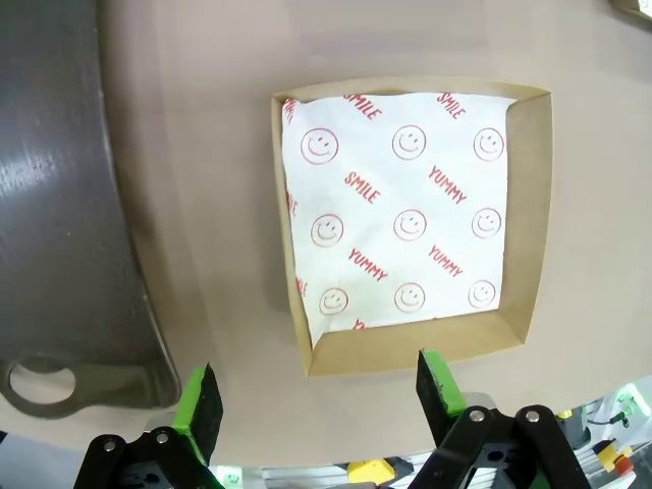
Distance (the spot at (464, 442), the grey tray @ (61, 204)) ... 0.224 m
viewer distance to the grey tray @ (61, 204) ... 0.175 m
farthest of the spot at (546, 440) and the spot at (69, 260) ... The spot at (69, 260)
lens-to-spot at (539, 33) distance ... 0.156 m
